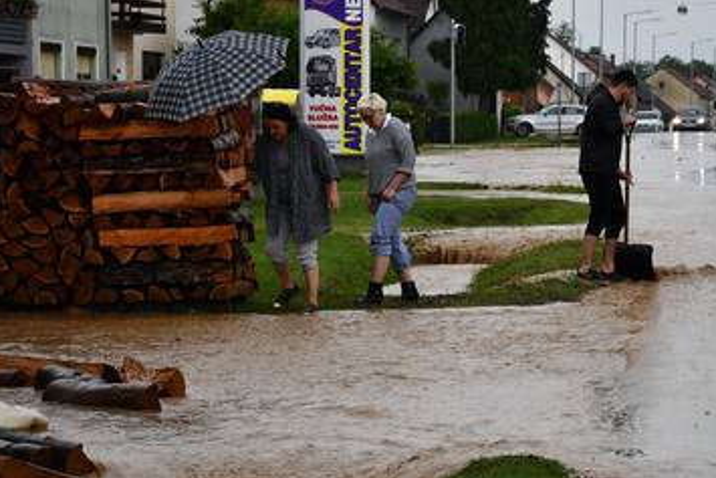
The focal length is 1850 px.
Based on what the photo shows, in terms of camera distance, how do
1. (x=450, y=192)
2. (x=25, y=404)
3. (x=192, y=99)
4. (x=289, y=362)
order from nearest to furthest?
(x=25, y=404)
(x=289, y=362)
(x=192, y=99)
(x=450, y=192)

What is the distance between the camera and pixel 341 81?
106 feet

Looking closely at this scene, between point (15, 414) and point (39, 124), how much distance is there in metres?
6.75

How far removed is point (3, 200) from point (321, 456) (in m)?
7.49

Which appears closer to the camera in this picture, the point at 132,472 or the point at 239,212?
the point at 132,472

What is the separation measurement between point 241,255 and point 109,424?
624 centimetres

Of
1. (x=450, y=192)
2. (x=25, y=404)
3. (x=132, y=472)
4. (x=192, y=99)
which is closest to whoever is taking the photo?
(x=132, y=472)

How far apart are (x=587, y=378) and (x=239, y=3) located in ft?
131

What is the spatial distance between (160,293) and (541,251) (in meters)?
6.39

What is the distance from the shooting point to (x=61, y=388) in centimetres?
1095

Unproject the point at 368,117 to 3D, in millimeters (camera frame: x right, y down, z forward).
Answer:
(89, -1065, 16296)

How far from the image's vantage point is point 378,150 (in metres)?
16.5

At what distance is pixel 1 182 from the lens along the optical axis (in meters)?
16.1

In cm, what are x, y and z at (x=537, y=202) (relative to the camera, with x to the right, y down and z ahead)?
(293, -59, 3009)

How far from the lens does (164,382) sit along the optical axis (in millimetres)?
11316

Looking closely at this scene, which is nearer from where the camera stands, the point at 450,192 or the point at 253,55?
the point at 253,55

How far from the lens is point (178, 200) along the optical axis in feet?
52.4

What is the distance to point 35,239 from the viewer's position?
16.2 m

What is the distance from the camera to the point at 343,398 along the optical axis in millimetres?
11195

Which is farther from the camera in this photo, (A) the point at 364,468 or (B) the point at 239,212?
(B) the point at 239,212

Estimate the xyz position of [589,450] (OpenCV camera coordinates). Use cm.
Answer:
(117, 107, 928)

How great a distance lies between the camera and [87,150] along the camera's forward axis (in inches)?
627

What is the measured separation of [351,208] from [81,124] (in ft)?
41.8
